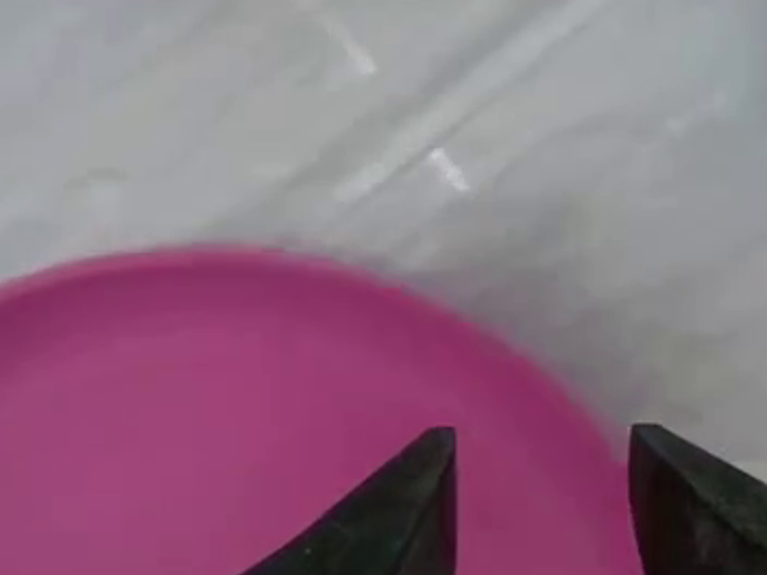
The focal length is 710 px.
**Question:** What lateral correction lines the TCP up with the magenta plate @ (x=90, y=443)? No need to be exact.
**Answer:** left: 4 in

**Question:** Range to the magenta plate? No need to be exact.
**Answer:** 6 in

